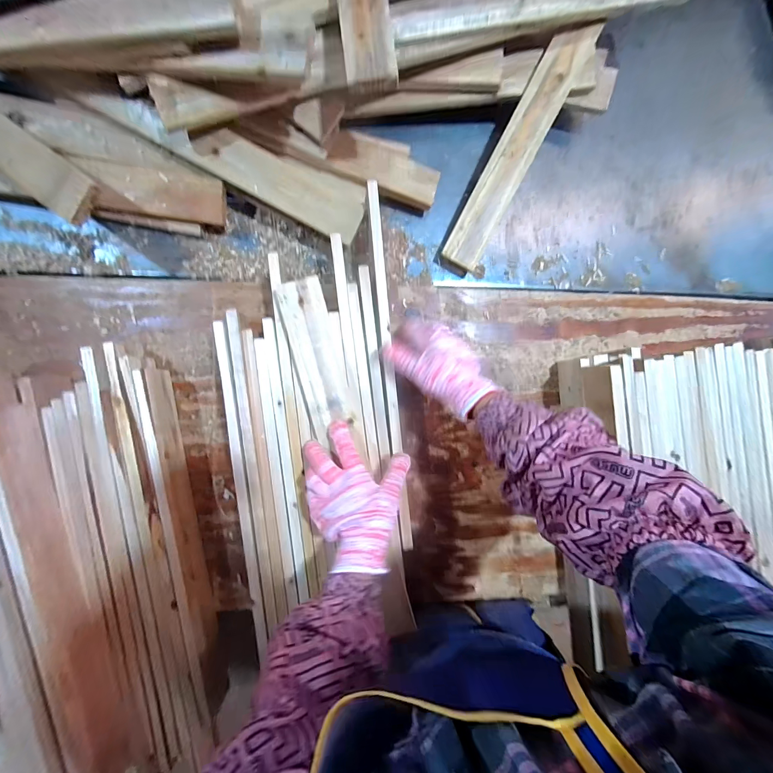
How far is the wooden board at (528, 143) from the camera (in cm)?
52.5
